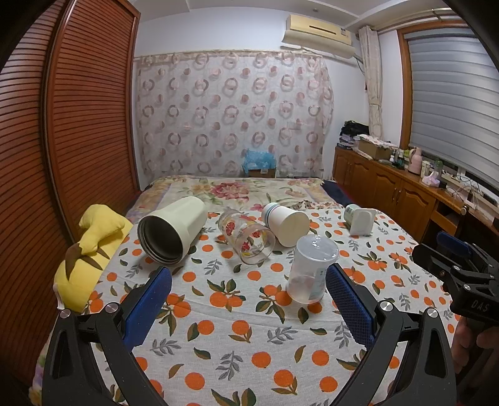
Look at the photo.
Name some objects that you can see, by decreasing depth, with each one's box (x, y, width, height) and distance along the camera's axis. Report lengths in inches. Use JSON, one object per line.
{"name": "blue plastic bag", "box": [242, 150, 34, 24], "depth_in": 82.9}
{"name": "wooden cabinet", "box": [333, 154, 16, 31], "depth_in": 82.3}
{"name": "cardboard box", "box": [248, 169, 28, 9], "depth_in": 79.9}
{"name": "patterned curtain", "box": [136, 51, 197, 130], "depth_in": 73.4}
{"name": "wooden cabinet", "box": [350, 157, 23, 50], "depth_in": 68.5}
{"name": "cardboard box", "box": [358, 139, 34, 22], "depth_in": 58.0}
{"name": "clear glass cup", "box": [218, 209, 58, 56], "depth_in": 14.1}
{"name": "white paper cup", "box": [138, 196, 70, 69], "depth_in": 13.1}
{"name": "white paper cup", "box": [262, 203, 48, 44], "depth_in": 12.9}
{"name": "clear plastic container", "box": [286, 234, 53, 70], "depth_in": 8.4}

